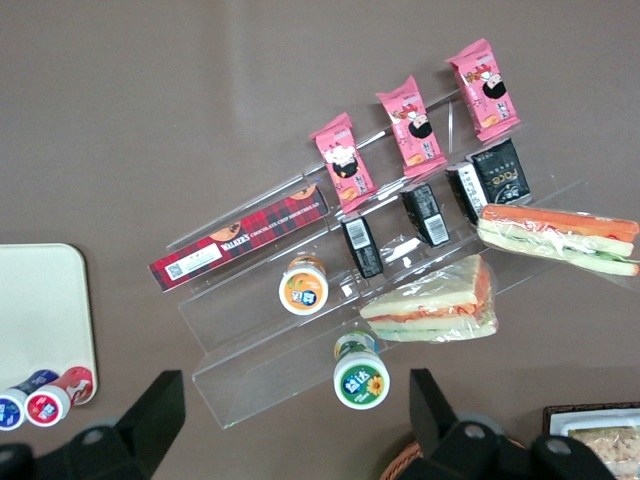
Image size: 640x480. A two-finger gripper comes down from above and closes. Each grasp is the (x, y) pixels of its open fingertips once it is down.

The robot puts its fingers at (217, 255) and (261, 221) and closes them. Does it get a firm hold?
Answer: No

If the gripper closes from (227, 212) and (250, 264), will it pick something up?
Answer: Yes

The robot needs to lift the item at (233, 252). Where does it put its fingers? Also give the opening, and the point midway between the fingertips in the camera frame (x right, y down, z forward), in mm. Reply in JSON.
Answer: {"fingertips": [[232, 216], [253, 257]], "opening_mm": 61, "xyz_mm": [-107, -5, 512]}

